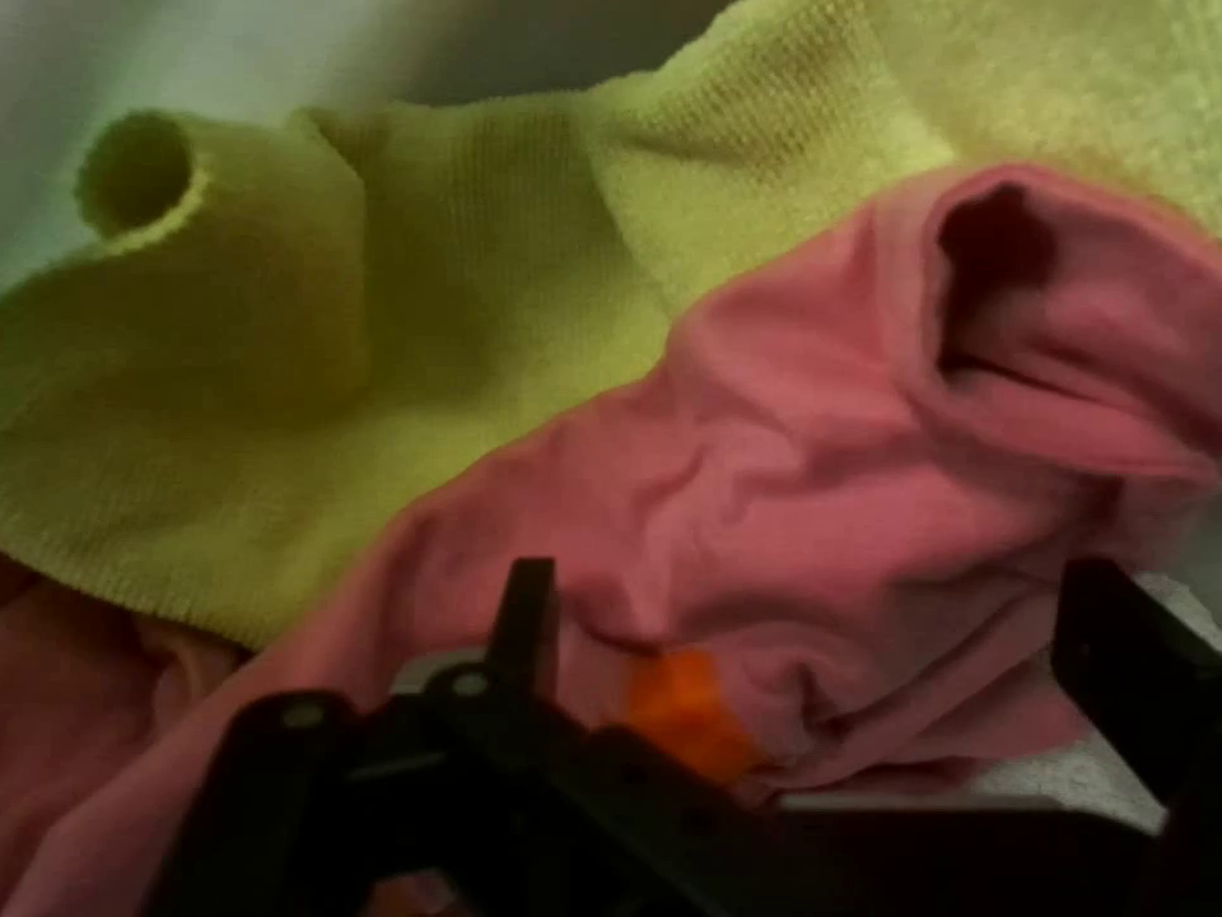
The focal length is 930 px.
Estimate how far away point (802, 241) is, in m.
0.146
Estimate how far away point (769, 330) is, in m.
0.145
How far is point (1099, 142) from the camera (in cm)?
9.5
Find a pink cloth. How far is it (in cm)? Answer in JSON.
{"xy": [943, 409], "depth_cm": 11.4}
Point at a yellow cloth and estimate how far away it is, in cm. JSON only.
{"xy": [372, 284], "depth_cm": 18.1}
